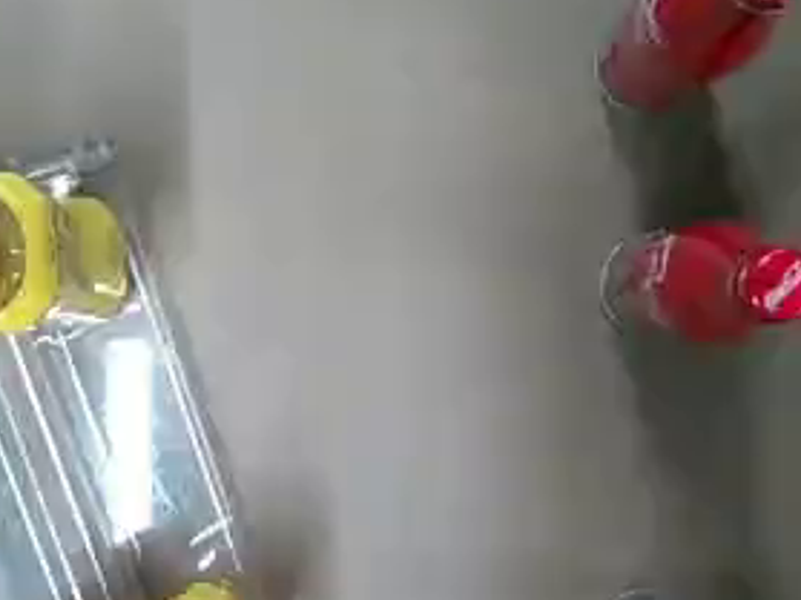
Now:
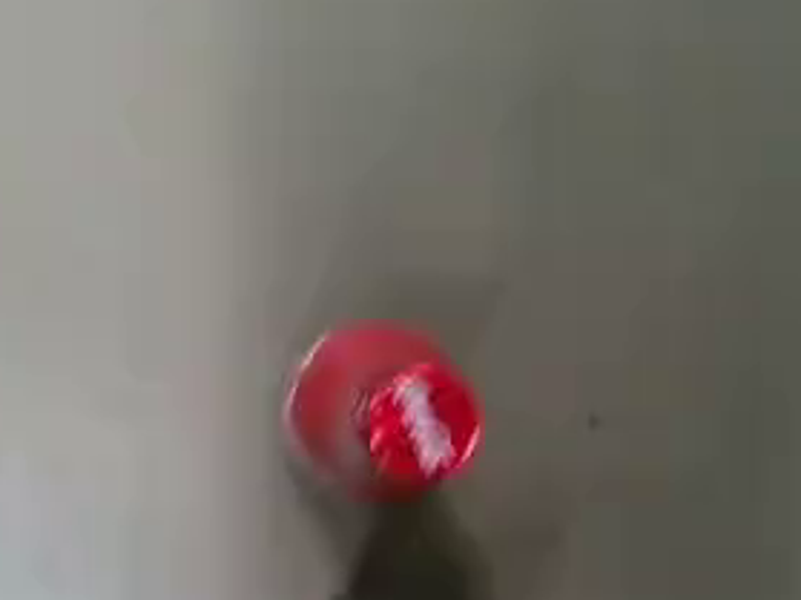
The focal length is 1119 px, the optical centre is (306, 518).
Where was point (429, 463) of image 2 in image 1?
out of view
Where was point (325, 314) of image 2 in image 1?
out of view
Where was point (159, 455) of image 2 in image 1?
[510, 101]
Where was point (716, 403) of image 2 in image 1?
out of view
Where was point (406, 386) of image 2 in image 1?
out of view
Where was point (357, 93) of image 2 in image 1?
out of view
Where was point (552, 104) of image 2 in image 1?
out of view
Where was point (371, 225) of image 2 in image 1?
out of view
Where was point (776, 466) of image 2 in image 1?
out of view
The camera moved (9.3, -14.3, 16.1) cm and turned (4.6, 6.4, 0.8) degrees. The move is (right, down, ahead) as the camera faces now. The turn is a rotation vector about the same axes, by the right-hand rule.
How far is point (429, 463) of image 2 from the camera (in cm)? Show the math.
In image 1: out of view, so can't triangulate
Depth by eye ≈ 24.8 cm
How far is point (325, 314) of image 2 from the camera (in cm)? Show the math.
In image 1: out of view, so can't triangulate
Depth by eye ≈ 42.6 cm
